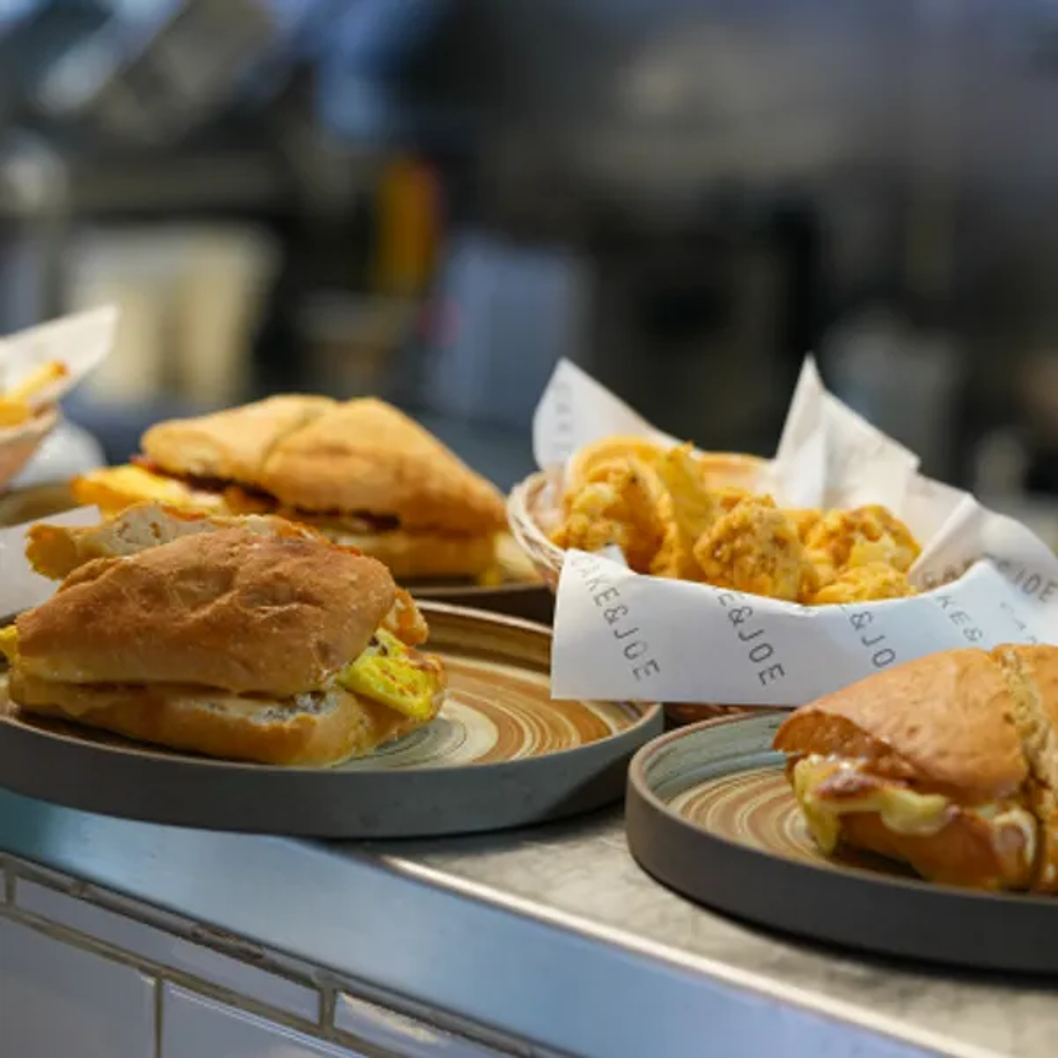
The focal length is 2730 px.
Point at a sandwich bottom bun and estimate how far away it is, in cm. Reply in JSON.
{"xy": [224, 720], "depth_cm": 84.7}
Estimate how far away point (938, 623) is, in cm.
93.5
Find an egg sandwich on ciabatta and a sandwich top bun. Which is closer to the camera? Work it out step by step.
Egg sandwich on ciabatta: at (321, 480), depth ~ 111.7 cm
Sandwich top bun: at (210, 614), depth ~ 85.8 cm
Compare the depths: 85.8 < 111.7
Answer: sandwich top bun
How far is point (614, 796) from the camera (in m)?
0.868
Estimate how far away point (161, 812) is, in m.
0.834
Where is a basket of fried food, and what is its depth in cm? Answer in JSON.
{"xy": [709, 529], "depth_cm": 96.7}
